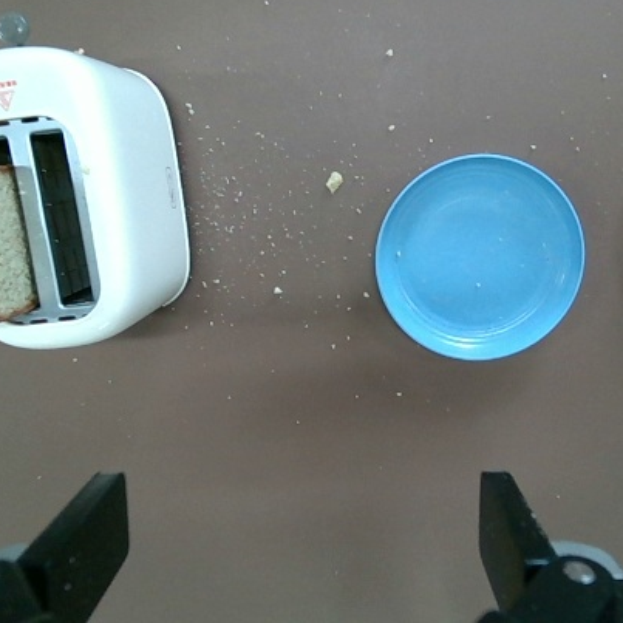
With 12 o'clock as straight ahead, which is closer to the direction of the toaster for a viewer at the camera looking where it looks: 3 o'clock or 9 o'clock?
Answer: 9 o'clock
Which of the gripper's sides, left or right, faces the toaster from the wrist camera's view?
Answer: left
